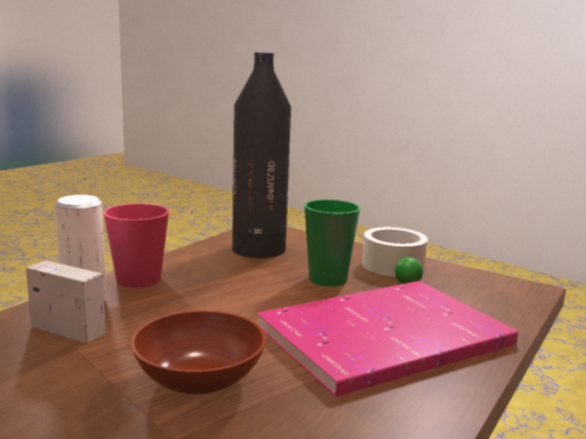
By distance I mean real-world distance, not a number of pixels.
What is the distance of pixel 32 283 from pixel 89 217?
97mm

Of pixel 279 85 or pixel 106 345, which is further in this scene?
pixel 279 85

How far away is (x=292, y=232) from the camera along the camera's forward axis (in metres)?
1.092

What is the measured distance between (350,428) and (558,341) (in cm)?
225.9

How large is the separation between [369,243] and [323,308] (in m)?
0.204

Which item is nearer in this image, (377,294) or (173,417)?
(173,417)

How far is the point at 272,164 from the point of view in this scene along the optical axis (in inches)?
36.01

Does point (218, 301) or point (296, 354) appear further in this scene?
point (218, 301)

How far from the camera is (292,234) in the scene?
3.546ft

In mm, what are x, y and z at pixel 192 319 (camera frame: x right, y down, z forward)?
(-107, 107, 647)

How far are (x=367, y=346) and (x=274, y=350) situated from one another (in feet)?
0.333

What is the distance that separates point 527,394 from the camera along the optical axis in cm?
210.3

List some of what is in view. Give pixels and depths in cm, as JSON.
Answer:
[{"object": "book", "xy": [382, 335], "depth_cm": 67.3}, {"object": "bowl", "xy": [198, 349], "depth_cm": 63.8}, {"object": "ball", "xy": [408, 271], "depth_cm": 84.3}, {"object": "cup", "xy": [136, 242], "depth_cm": 79.1}]

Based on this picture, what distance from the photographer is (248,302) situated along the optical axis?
78.6cm

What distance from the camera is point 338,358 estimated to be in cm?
61.7

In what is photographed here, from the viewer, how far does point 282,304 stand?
0.784 m

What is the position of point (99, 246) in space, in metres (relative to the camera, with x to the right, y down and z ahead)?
(-0.234, 0.033, 0.735)

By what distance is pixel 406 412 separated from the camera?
56.0 cm
